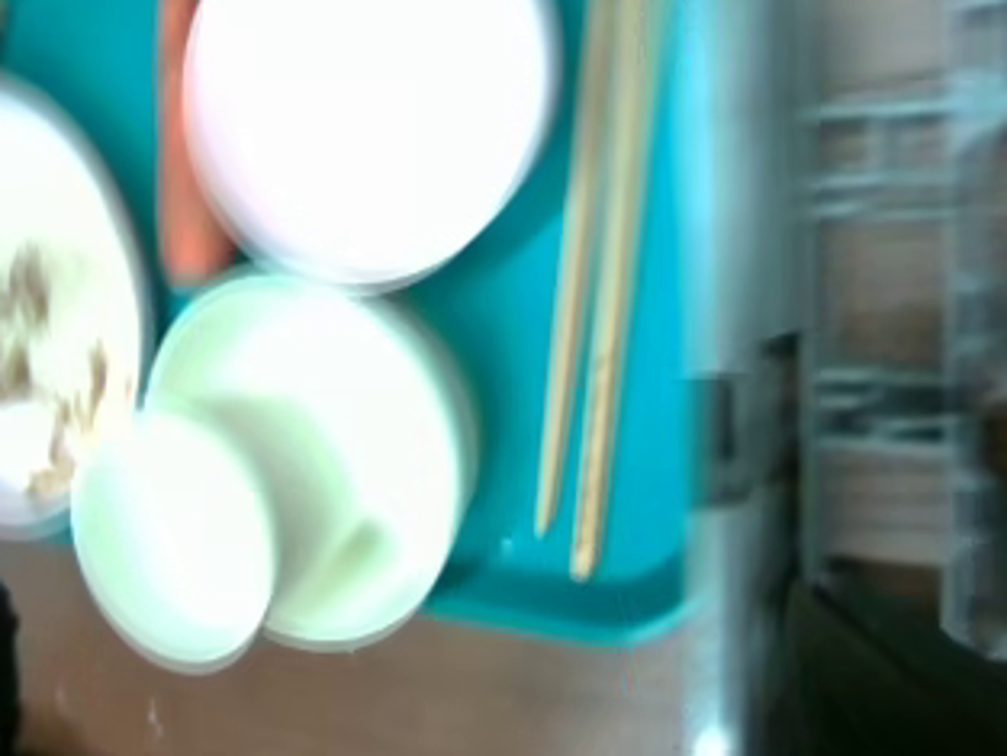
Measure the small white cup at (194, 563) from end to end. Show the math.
Real span ≈ 7.2 cm
Edges: (111, 439), (248, 645)
Span in pixels = √((248 - 111)² + (645 - 439)²) = 247 px
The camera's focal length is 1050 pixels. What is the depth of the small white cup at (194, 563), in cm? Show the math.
Distance from the camera = focal length × real span / span in pixels = 1050 × 7.2 / 247 = 30.6 cm
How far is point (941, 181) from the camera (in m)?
0.27
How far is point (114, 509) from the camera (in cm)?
31.4
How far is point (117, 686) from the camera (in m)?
0.45
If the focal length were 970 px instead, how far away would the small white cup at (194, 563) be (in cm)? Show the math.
Distance from the camera = focal length × real span / span in pixels = 970 × 7.2 / 247 = 28.3 cm
